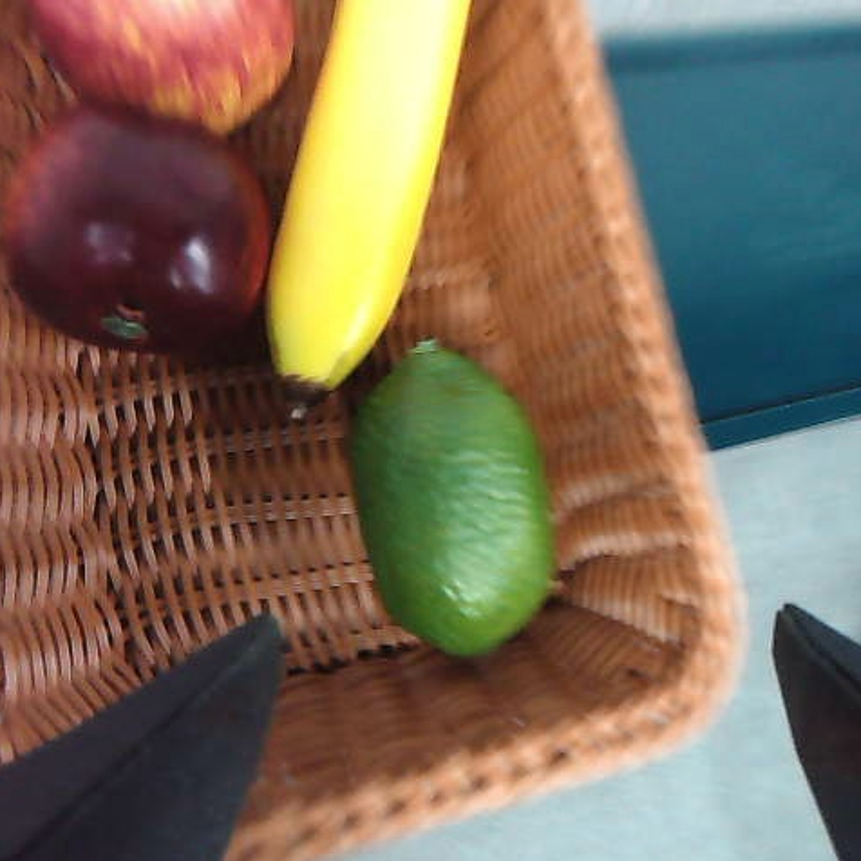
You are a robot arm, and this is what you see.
### Compute the distance along the gripper's forward axis from the finger tips to the dull green avocado @ [454, 498]. Give it in centimeters.
8.3 centimetres.

### Compute the distance along the gripper's forward axis from the finger tips to the wicker basket @ [644, 362]. Give it in centimeters.
11.3 centimetres.

### Compute the distance along the gripper's forward axis from the finger tips to the banana @ [364, 179]. Give it in centimeters.
13.2 centimetres.

### Compute the distance along the gripper's forward axis from the finger tips to the red apple @ [167, 46]. Give it in centimeters.
12.2 centimetres.

### Compute the distance along the gripper's forward axis from the finger tips to the dark maroon fruit @ [138, 228]. Give it in centimeters.
9.7 centimetres.

### How far above or below the gripper's pointing line is the red apple @ [167, 46] in the wrist camera image, in centimeters?
9.0 centimetres up.

### Exercise: find the lateral displacement from the fingertips to the wicker basket @ [644, 362]. Give it in centimeters.
3.0 centimetres to the right.

### Does the dull green avocado @ [454, 498] lie left or right of the jaws?
Left.

